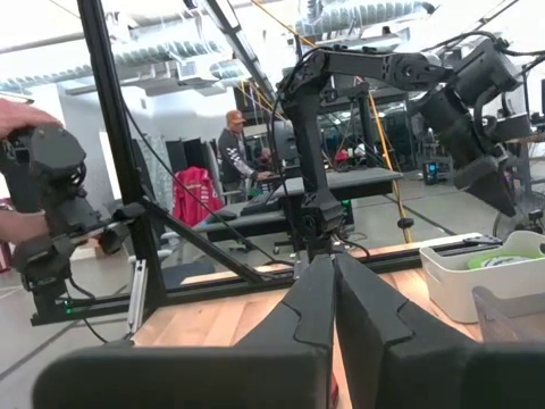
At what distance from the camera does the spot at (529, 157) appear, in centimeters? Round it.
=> 451 centimeters
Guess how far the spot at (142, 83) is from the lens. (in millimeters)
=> 5080 millimeters
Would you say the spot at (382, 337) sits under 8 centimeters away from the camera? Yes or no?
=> Yes
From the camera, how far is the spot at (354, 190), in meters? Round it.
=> 1.29 meters
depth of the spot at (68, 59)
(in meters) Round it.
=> 4.68 meters
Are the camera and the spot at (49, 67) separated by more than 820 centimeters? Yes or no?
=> No
